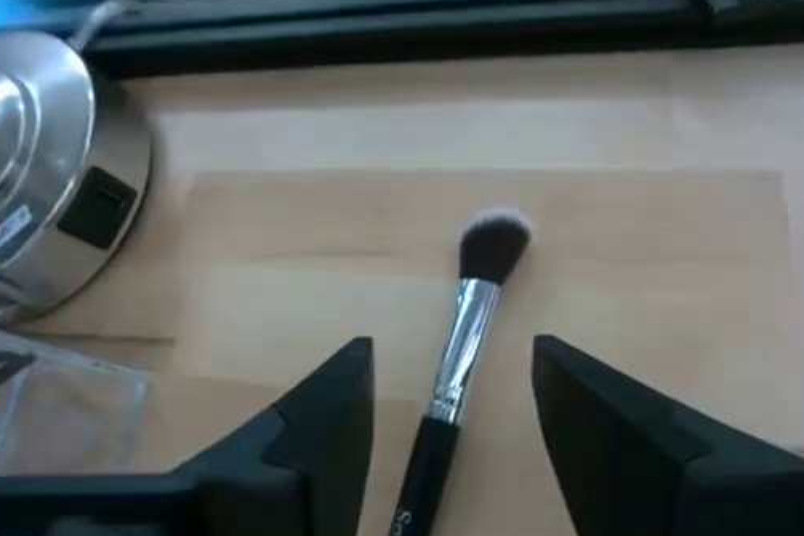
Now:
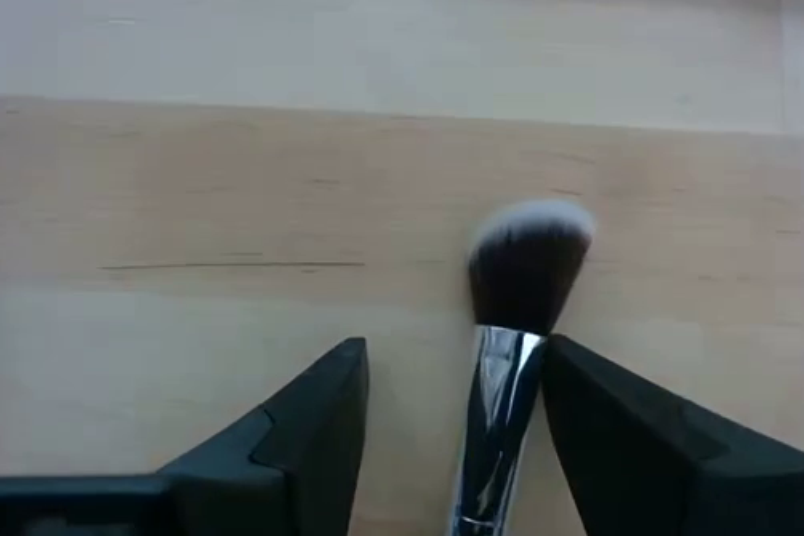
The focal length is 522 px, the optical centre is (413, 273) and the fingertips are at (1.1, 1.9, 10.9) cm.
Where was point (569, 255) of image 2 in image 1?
[515, 239]
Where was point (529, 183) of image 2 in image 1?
[497, 203]
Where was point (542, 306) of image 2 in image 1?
[498, 268]
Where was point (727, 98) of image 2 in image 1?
[636, 149]
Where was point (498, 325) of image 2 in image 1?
[469, 277]
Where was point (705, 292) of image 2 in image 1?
[619, 268]
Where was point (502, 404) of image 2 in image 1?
[469, 319]
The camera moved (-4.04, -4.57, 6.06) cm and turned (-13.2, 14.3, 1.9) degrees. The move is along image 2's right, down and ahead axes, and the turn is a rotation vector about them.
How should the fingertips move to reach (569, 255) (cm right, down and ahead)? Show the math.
In image 1: (515, 239)
Lens distortion: small
With the camera's turn undone = (515, 239) rotated by (13.2, -14.3, -1.9) degrees = (381, 114)
Shift in x = 381 - 569 = -188 px
Pixels from centre = 381 - 413 = -32 px
Depth = (focal length · move right - pixels from centre · move ahead) / shift = (522 · (-4.04) - (-32) · 6.06) / (-188) = (-2108.88 - (-193.92)) / (-188) = -1914.96 / (-188) = 10.2 cm
Right of the camera = (x - centre x) · depth / focal length = (569 - 413) · 10.2 / 522 = 3.0 cm
Down from the camera = (y - centre y) · depth / focal length = (255 - 273) · 10.2 / 522 = -0.4 cm
Offset = (right, down, depth) - fingertips = (3.0, -0.4, 10.2) - (1.1, 1.9, 10.9) = (1.9, -2.3, -0.7) cm
Would the fingertips close on that exact spot? no
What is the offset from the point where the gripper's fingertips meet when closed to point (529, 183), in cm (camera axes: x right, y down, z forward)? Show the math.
In image 1: (497, 203)
Lens distortion: small
With the camera's turn undone = (497, 203) rotated by (13.2, -14.3, -1.9) degrees = (362, 74)
Shift in x = 362 - 529 = -167 px
Pixels from centre = 362 - 413 = -51 px
Depth = (focal length · move right - pixels from centre · move ahead) / shift = (522 · (-4.04) - (-51) · 6.06) / (-167) = (-2108.88 - (-309.06)) / (-167) = -1799.82 / (-167) = 10.8 cm
Right of the camera = (x - centre x) · depth / focal length = (529 - 413) · 10.8 / 522 = 2.4 cm
Down from the camera = (y - centre y) · depth / focal length = (183 - 273) · 10.8 / 522 = -1.9 cm
Offset = (right, down, depth) - fingertips = (2.4, -1.9, 10.8) - (1.1, 1.9, 10.9) = (1.3, -3.8, -0.1) cm
Would the fingertips close on that exact spot? no
